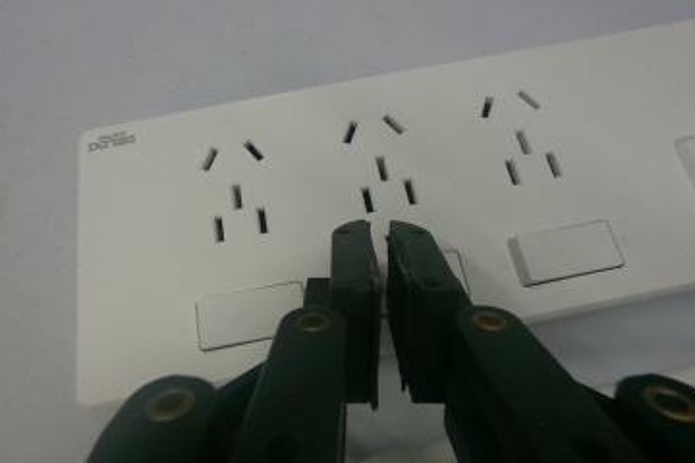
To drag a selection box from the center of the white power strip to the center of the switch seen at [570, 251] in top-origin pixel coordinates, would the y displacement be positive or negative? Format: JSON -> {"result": "positive"}
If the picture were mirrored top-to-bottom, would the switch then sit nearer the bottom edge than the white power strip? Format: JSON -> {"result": "no"}
